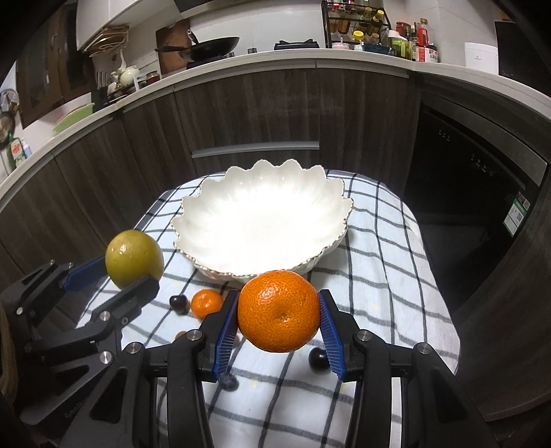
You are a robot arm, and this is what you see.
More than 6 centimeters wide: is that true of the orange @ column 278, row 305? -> no
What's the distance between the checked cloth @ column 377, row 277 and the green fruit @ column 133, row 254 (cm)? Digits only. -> 28.0
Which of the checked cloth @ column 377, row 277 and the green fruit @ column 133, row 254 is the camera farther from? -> checked cloth
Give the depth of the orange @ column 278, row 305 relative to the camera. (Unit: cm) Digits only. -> 9.7
